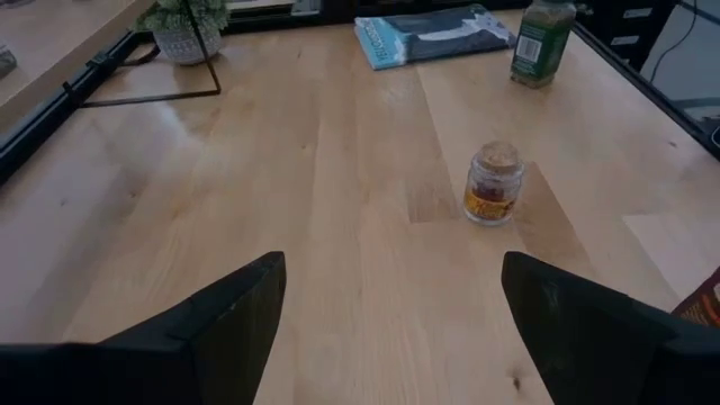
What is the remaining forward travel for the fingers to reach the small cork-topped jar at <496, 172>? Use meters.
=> 0.158m more.
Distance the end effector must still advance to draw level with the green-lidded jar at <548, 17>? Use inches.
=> 13.3in forward.
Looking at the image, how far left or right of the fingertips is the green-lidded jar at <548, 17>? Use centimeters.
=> About 18.8cm right.
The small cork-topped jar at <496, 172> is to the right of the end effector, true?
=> yes
